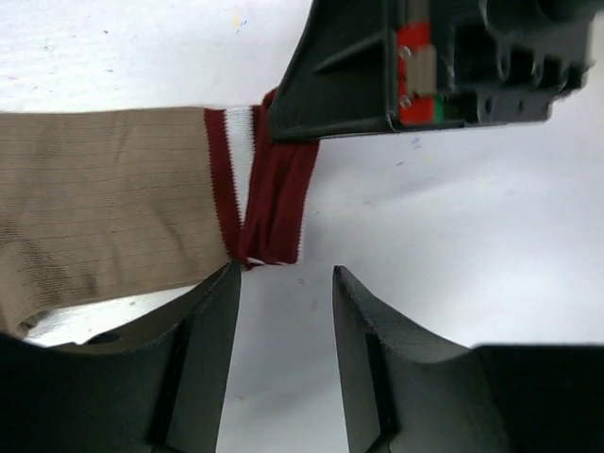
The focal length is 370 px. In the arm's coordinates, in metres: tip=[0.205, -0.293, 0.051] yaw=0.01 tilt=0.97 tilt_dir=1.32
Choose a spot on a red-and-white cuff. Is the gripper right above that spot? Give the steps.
Red-and-white cuff: at (260, 176)
Spot straight below the gripper: (263, 267)
Offset right in the image ≈ -0.007 m
Offset up in the image ≈ 0.041 m
Image right, in the arm's axes = (cos(yaw), sin(yaw)) = (cos(0.01), sin(0.01)) = (1.000, 0.010)
Image up, in the arm's axes = (-sin(yaw), cos(yaw)) = (-0.010, 1.000)
Move = offset right × image right + offset up × image up = -0.007 × (1.000, 0.010) + 0.041 × (-0.010, 1.000) = (-0.007, 0.041) m
New position = tip + move = (0.205, -0.293) + (-0.007, 0.041) = (0.198, -0.252) m
Distance to move = √((-0.007)² + 0.041²) = 0.042 m
Lined up (within 0.02 m)? 0.042 ≥ 0.02, so no
